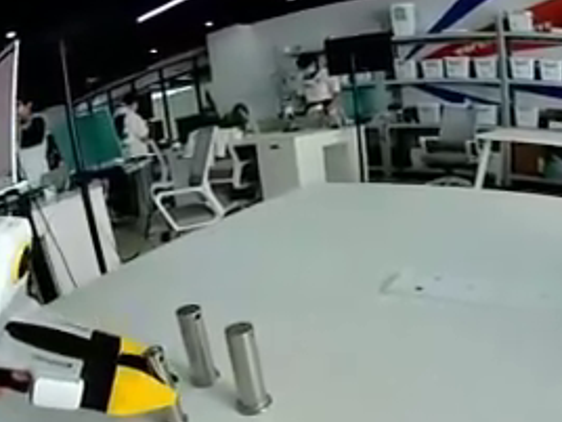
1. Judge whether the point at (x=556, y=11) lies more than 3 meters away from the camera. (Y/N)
Y
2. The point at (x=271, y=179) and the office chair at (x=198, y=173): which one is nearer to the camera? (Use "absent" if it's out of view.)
the office chair at (x=198, y=173)
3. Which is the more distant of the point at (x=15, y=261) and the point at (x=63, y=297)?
It's the point at (x=63, y=297).
